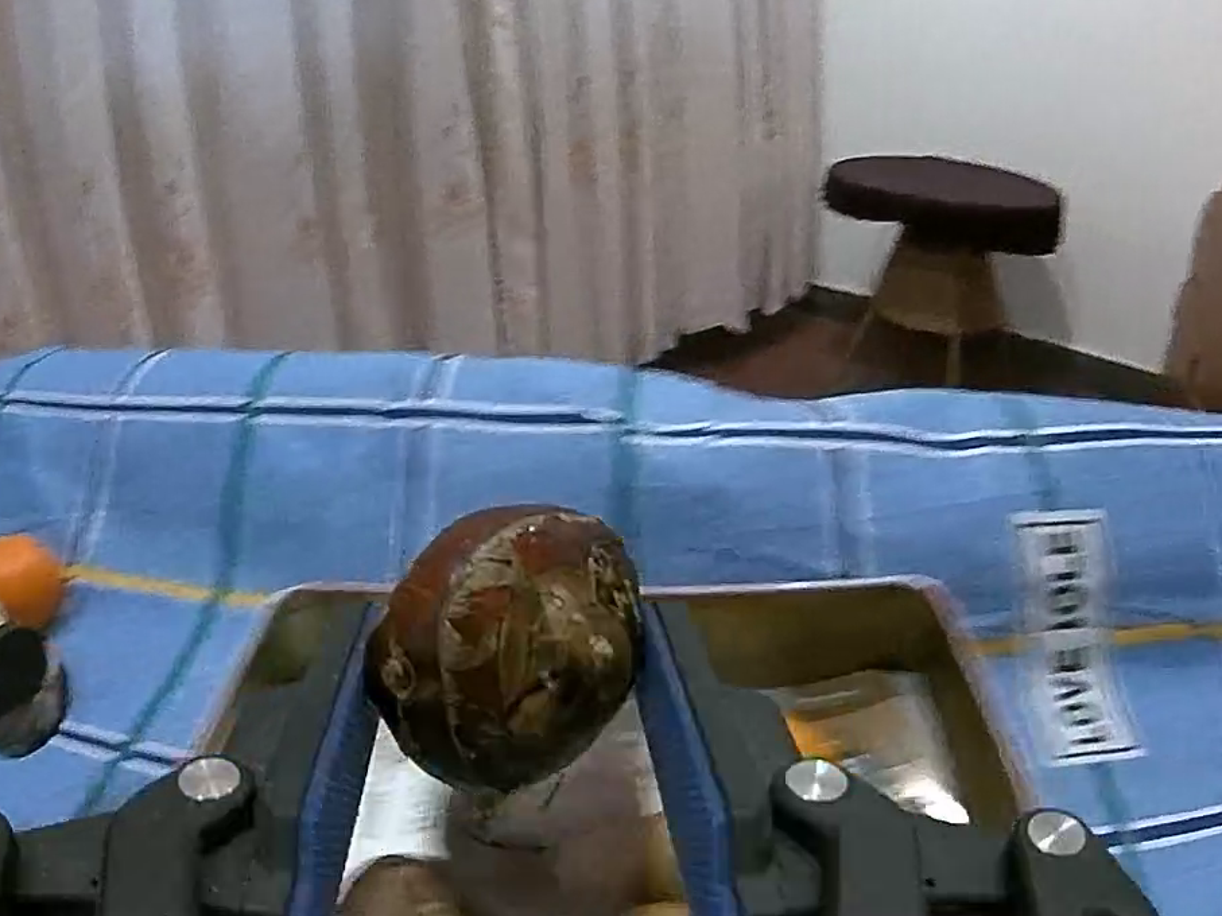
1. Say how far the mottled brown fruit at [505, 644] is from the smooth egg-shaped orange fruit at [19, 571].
roughly 26.8 cm
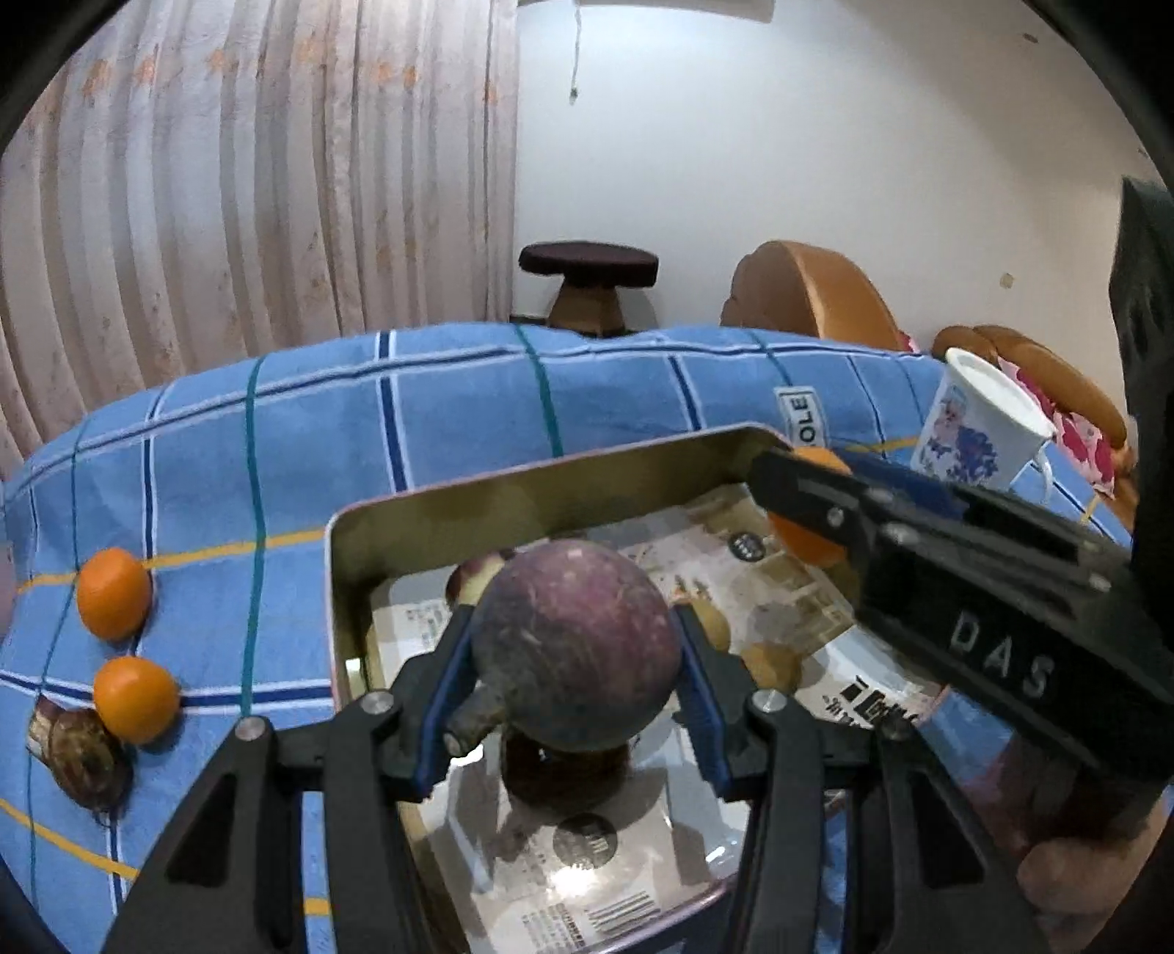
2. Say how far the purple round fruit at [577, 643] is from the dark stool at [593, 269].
roughly 182.8 cm
